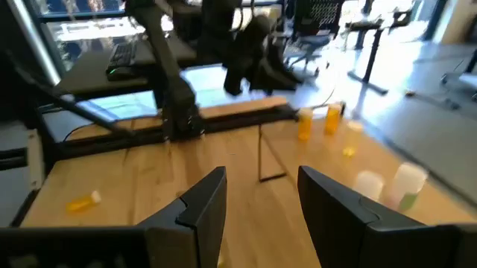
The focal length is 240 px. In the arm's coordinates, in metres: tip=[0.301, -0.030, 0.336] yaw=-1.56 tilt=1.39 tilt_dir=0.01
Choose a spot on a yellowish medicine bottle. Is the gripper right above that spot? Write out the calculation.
Yellowish medicine bottle: at (333, 115)
Spot straight below the gripper: below the picture
Gap right in the picture ≈ 0.160 m
Gap up in the picture ≈ 0.334 m
Picture right, in the arm's axes = (cos(yaw), sin(yaw)) = (cos(-1.56), sin(-1.56)) = (0.011, -1.000)
Picture up, in the arm's axes = (-sin(yaw), cos(yaw)) = (1.000, 0.011)
Move = gap right × picture right + gap up × picture up = 0.160 × (0.011, -1.000) + 0.334 × (1.000, 0.011) = (0.336, -0.156) m
Target = tip + move = (0.301, -0.030) + (0.336, -0.156) = (0.637, -0.186) m
Length of the move = √(0.336² + (-0.156)²) = 0.370 m
Lined up (within 0.02 m)? 0.370 ≥ 0.02, so no
